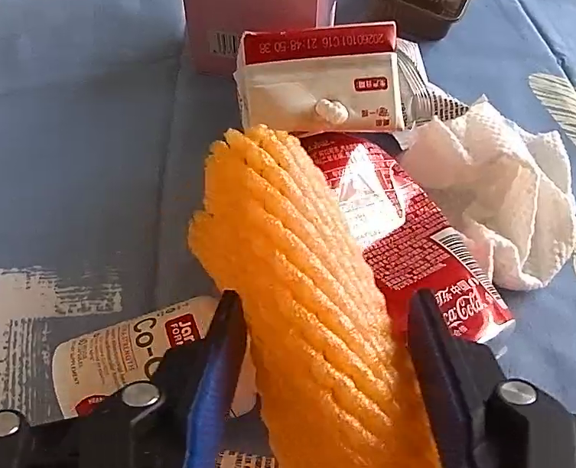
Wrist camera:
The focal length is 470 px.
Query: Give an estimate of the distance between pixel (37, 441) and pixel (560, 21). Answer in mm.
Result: 413
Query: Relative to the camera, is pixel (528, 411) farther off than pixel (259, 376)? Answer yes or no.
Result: no
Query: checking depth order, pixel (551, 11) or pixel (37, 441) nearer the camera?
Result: pixel (37, 441)
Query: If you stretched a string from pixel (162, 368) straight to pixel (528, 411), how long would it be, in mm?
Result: 67
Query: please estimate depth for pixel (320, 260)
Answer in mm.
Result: 113
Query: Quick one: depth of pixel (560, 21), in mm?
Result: 308
